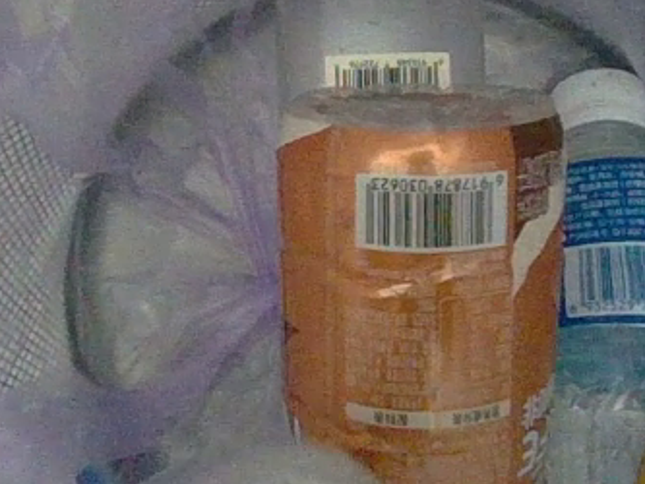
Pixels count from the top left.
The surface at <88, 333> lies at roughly 0.271 m from the camera.
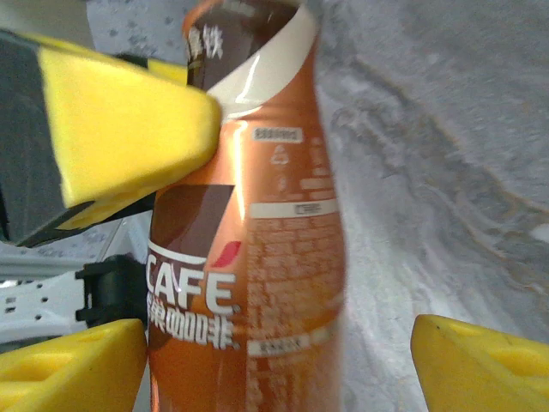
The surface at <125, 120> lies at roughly 0.077 m from the camera.
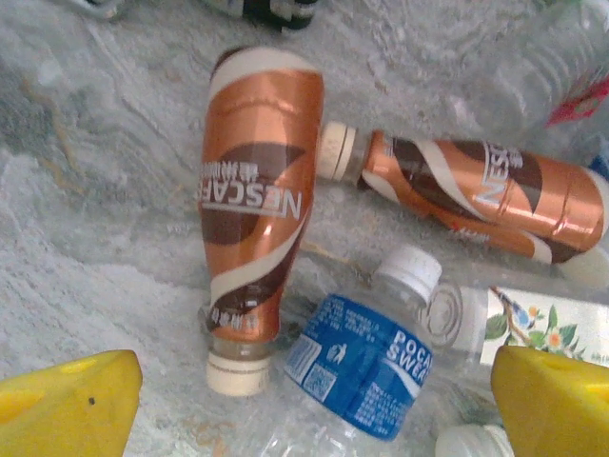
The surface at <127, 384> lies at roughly 0.088 m from the camera.
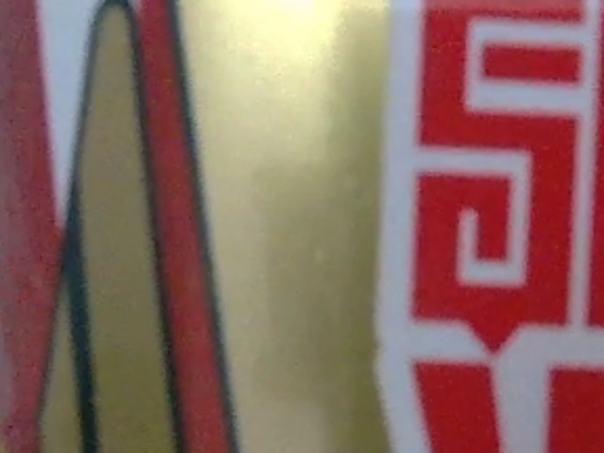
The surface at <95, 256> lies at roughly 0.054 m from the camera.
